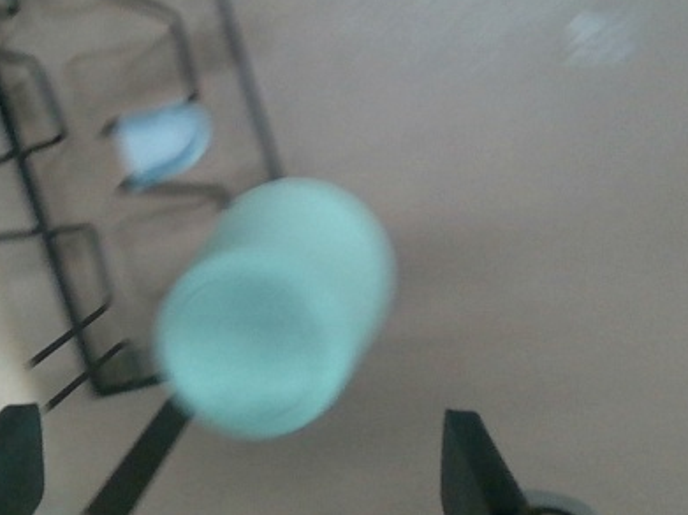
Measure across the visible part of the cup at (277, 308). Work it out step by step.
True span ≈ 5.9 cm
Edge pixels: (201, 256), (358, 364)
Span in the image = √((358 - 201)² + (364 - 256)²) = 191 px
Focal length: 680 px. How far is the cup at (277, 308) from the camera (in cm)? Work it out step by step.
Depth = focal length · true span / span in the image = 680 · 5.9 / 191 = 21.0 cm
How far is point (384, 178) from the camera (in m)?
0.341
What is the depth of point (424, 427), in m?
0.351
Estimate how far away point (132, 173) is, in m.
0.211
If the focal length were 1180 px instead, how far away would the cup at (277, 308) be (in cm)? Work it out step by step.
Depth = focal length · true span / span in the image = 1180 · 5.9 / 191 = 36.5 cm
